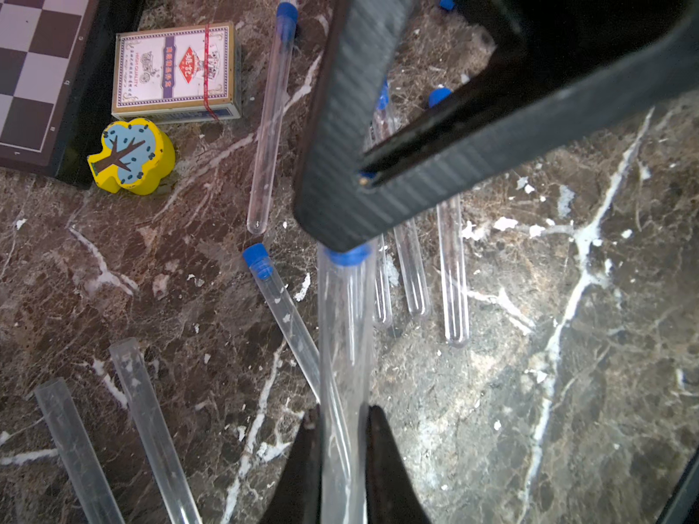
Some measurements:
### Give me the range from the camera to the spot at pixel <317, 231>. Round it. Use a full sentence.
The camera sees the spot at pixel <317, 231> at a depth of 6 cm.

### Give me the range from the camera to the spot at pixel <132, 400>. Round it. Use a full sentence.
The camera sees the spot at pixel <132, 400> at a depth of 19 cm.

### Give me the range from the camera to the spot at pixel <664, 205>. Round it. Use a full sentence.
The camera sees the spot at pixel <664, 205> at a depth of 20 cm.

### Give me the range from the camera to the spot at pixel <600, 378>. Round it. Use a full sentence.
The camera sees the spot at pixel <600, 378> at a depth of 19 cm.

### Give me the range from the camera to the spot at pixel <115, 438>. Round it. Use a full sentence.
The camera sees the spot at pixel <115, 438> at a depth of 19 cm.

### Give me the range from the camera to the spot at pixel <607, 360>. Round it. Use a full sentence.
The camera sees the spot at pixel <607, 360> at a depth of 19 cm.

